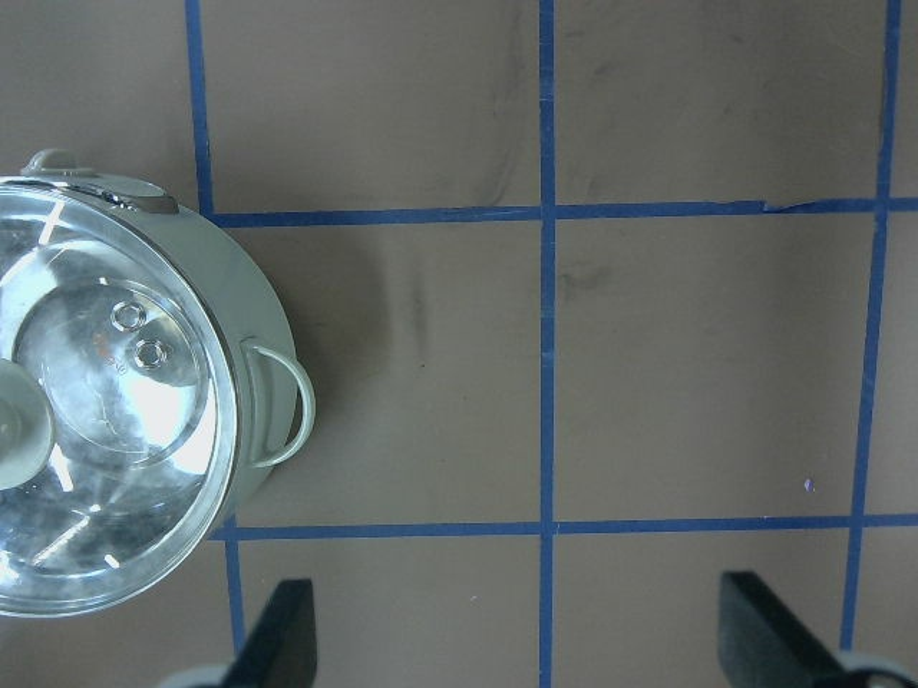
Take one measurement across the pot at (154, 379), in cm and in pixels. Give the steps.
Physical size: about 22.3 cm
Edges: (157, 188), (157, 581)
Apparent size = 581 - 188 = 393 px
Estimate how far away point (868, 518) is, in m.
0.508
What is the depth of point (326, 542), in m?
0.514
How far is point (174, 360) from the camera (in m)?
0.434
